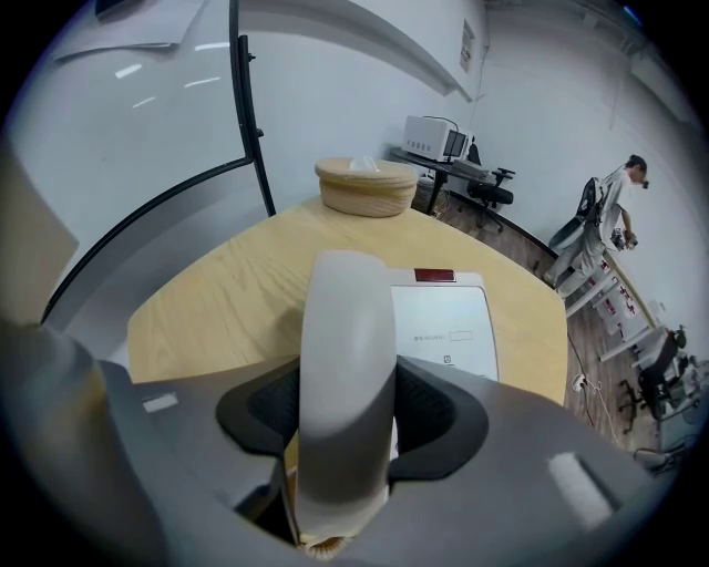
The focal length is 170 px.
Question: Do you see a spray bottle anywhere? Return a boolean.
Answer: false

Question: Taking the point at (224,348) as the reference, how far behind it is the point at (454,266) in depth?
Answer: 0.087m

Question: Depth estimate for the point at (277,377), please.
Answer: 0.064m

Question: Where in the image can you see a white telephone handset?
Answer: (346,367)

